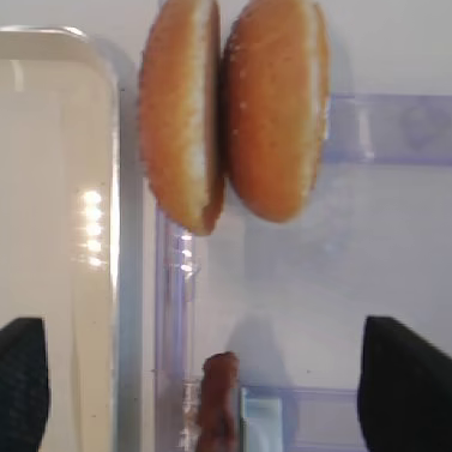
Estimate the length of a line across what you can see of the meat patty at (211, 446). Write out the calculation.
True span ≈ 1.5 cm
Endpoints: (196, 446), (236, 446)
Span in pixels = 236 - 196 = 40 px
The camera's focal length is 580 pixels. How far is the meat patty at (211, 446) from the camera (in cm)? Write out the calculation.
Depth = focal length · true span / span in pixels = 580 · 1.5 / 40 = 21.8 cm
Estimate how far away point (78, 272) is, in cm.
30.2
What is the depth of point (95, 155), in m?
0.297
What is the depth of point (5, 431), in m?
0.100
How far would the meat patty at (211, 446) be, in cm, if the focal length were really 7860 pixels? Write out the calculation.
Depth = focal length · true span / span in pixels = 7860 · 1.5 / 40 = 294.8 cm
